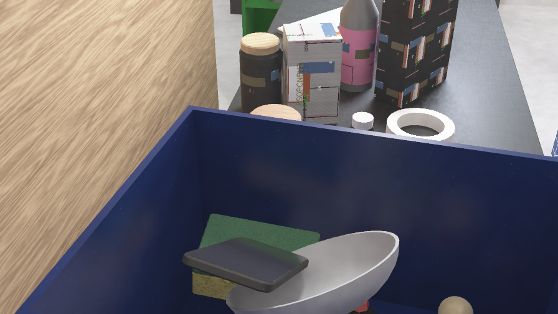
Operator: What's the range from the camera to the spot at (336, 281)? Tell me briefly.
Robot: 22 inches from the camera.
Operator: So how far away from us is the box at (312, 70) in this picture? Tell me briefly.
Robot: Somewhere near 39 inches.
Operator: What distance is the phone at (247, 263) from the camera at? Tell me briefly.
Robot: Around 19 inches.
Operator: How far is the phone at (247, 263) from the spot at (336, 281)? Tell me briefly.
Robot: About 4 inches.
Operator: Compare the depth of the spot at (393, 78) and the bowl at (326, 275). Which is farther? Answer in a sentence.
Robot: I think the spot at (393, 78).
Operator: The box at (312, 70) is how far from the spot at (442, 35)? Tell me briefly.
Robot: Just about 11 inches.
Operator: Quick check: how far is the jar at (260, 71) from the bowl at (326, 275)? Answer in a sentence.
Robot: My estimate is 20 inches.
